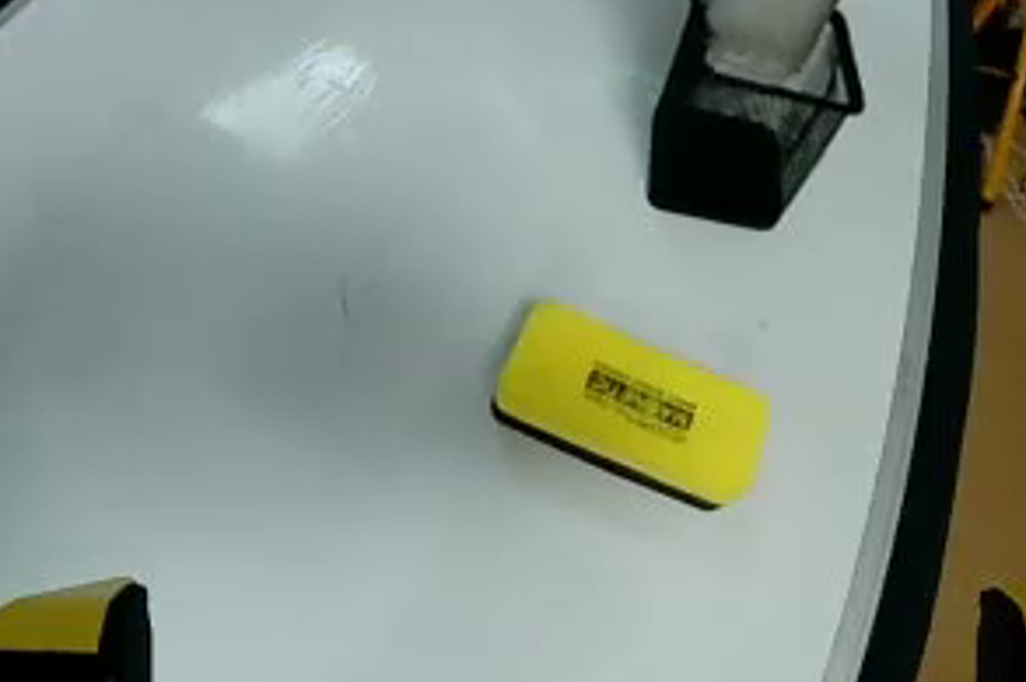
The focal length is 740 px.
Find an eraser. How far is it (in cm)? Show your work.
Location: (635, 407)
Edge pixels: (509, 351), (762, 464)
Size in the image = sqrt((762 - 509)**2 + (464 - 351)**2) = 277 px
Physical size ~ 11.3 cm
Depth = focal length * physical size / size in the image = 740 * 11.3 / 277 = 30.2 cm
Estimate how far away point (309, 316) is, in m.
0.304
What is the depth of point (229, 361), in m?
0.286
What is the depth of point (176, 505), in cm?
25.2
